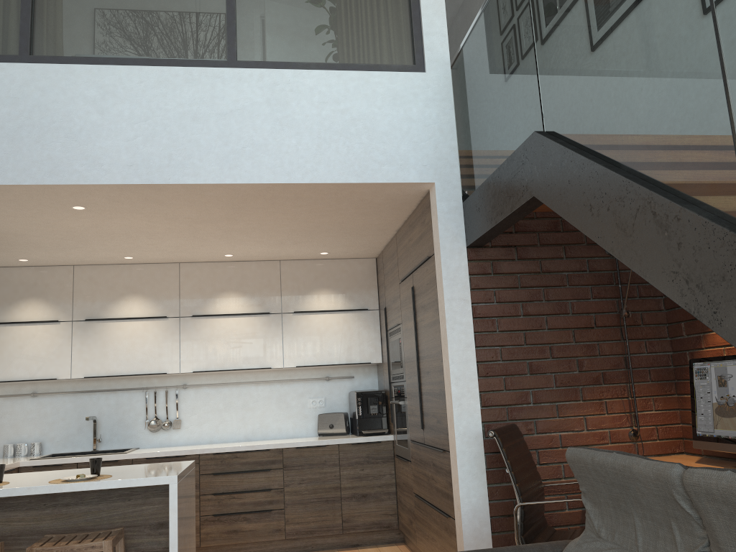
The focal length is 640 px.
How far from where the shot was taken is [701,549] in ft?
5.23

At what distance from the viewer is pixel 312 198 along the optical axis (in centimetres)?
391

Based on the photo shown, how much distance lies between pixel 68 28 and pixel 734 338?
145 inches

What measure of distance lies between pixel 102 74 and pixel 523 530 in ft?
10.7

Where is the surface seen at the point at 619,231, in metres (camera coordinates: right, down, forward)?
(0.83, -0.15, 2.11)

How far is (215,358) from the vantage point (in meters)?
5.39

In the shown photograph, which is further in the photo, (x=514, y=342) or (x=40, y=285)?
(x=40, y=285)

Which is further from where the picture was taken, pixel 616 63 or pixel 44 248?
pixel 44 248

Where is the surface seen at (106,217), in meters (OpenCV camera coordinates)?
(-1.67, -0.37, 4.06)

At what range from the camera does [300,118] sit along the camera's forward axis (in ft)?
12.1

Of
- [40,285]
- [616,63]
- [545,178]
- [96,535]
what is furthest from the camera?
[40,285]

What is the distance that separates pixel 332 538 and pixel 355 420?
3.10ft

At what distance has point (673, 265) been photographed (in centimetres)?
184

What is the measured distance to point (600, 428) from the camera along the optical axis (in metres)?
3.63

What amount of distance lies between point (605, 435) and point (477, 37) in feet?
7.73

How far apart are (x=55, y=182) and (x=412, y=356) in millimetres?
2481

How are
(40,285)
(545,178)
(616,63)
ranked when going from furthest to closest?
1. (40,285)
2. (545,178)
3. (616,63)

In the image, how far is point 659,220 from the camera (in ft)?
6.22

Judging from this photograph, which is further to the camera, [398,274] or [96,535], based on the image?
[398,274]

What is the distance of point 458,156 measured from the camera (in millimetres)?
3806

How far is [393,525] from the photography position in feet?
16.8

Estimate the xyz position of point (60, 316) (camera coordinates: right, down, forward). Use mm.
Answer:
(-2540, 336, 5269)

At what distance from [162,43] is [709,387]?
3.53m
